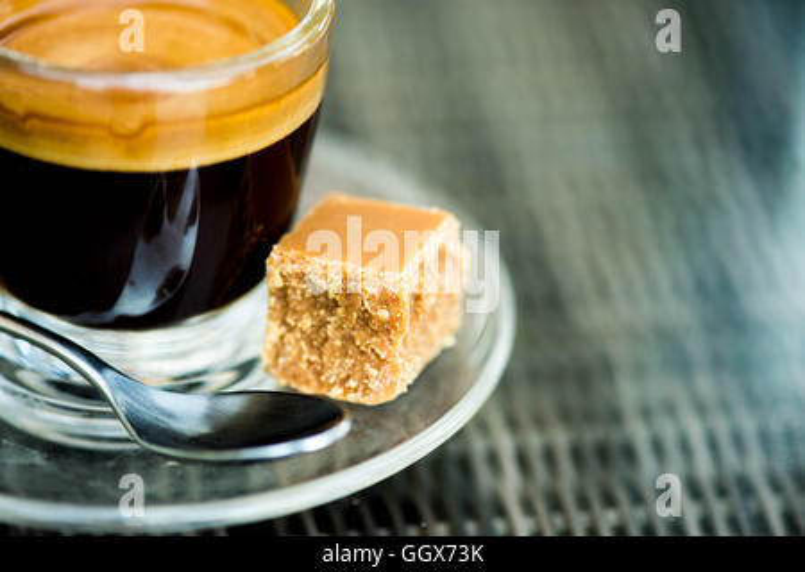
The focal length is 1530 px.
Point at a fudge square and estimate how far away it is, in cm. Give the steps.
Location: (362, 297)
Edge pixels: (287, 385), (439, 210)
Apparent size = √((439 − 287)² + (385 − 210)²) = 232 px
Actual size ≈ 3.5 cm
Distance = focal length × actual size ÷ apparent size = 1530 × 3.5 ÷ 232 = 23.1 cm
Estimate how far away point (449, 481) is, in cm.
24.3
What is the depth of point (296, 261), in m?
0.23
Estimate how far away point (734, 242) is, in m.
0.30
